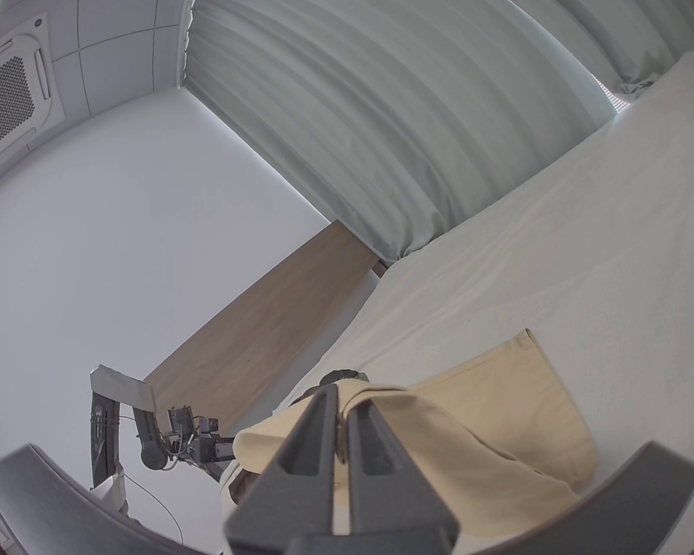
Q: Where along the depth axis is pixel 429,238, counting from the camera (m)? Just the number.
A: 1.195
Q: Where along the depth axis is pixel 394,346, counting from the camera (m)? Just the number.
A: 0.608
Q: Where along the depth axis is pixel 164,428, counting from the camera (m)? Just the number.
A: 0.652
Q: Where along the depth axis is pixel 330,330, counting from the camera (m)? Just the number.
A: 1.161
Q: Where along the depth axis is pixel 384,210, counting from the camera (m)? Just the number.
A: 1.267
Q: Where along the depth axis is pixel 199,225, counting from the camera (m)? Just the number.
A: 1.113
